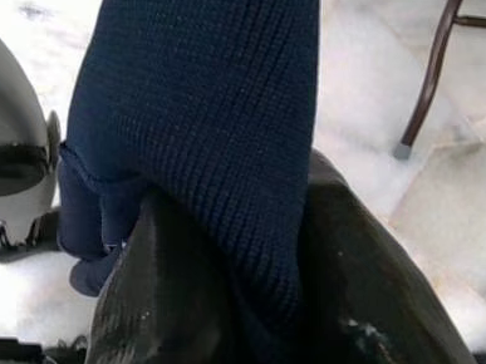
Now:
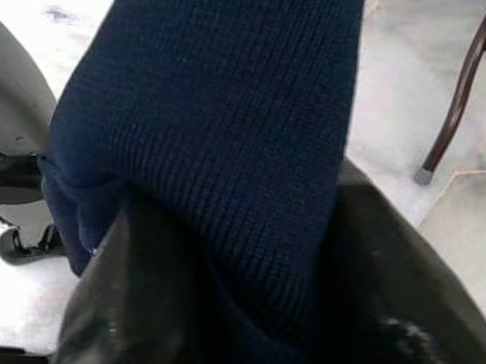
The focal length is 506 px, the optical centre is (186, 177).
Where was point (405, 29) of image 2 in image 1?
[376, 8]
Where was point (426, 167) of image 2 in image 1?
[404, 142]
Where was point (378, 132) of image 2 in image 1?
[356, 110]
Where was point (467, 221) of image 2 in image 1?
[447, 192]
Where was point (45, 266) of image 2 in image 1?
[34, 263]
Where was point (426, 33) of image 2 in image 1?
[397, 11]
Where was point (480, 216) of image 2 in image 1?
[459, 187]
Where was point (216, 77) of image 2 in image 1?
moved
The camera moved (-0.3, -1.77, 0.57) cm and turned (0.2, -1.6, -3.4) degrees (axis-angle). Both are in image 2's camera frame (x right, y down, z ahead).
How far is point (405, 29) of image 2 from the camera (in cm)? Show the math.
In image 1: (376, 8)
Lens distortion: small
Without the rotation = (376, 8) rotated by (-0.2, 1.6, 3.4) degrees = (402, 20)
Disparity in y = 20 - 29 = -9 px, too small to triangulate
Depth by eye ~ 92.3 cm
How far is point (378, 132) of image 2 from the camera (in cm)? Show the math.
In image 1: (356, 110)
Lens distortion: small
Without the rotation = (356, 110) rotated by (-0.2, 1.6, 3.4) degrees = (375, 122)
Disparity in y = 122 - 132 = -10 px
Pixels from centre = 122 - 177 = -55 px
Depth = (focal length * move down - pixels from centre * move ahead) / disparity = (506 * (-1.77) - (-55) * 0.57) / (-10) = (-895.62 - (-31.35)) / (-10) = -864.27 / (-10) = 86.4 cm
